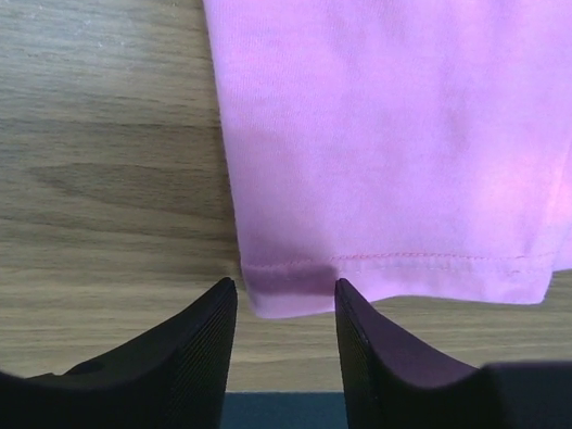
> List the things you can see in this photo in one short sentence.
A piece of pink fabric, a wood-grain surface and two black gripper fingers are in view.
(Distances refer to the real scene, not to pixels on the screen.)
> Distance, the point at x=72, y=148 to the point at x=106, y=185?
1.4 cm.
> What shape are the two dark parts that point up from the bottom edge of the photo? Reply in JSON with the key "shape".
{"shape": "tapered, narrowing toward the tips"}
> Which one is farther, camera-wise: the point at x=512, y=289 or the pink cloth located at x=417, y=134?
The point at x=512, y=289.
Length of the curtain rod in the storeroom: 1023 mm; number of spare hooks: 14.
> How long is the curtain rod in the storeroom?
The curtain rod is 1023 mm long.
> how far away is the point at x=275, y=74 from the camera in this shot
11.3 cm.
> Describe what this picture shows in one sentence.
A black two-fingered gripper is positioned at the stitched edge of a pink piece of fabric lying on a wood-grain surface.
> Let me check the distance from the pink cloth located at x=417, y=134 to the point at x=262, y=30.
5.3 cm.
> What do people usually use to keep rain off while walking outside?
An umbrella
